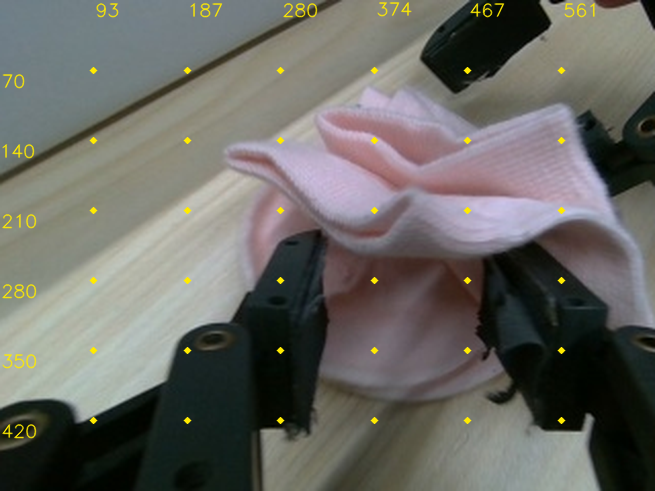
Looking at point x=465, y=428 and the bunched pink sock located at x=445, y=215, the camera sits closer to the bunched pink sock located at x=445, y=215.
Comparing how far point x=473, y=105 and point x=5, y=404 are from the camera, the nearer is point x=5, y=404.
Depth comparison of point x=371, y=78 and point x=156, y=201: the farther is point x=371, y=78.
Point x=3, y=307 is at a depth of 12.3 centimetres.
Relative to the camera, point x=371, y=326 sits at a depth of 10.4 centimetres.
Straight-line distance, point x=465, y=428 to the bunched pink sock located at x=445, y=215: 5.9 centimetres.
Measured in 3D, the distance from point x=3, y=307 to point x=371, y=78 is 14.4 centimetres.
